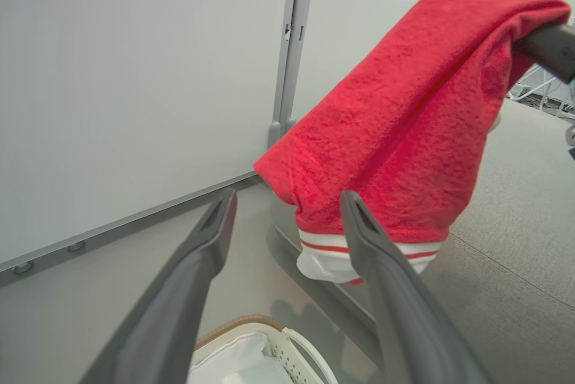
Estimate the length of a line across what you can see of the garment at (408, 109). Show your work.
Real span: about 9.9 cm
Opposite edges: (361, 62), (476, 179)
Span in pixels = sqrt((476 - 361)^2 + (179 - 62)^2) = 164 px
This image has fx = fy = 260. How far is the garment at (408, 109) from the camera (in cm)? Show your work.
Depth = focal length * real span / span in pixels = 260 * 9.9 / 164 = 15.7 cm
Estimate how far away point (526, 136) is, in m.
0.602
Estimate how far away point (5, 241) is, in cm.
45.5
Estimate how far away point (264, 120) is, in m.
0.763
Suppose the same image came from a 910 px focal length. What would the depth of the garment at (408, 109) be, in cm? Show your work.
Depth = focal length * real span / span in pixels = 910 * 9.9 / 164 = 54.9 cm
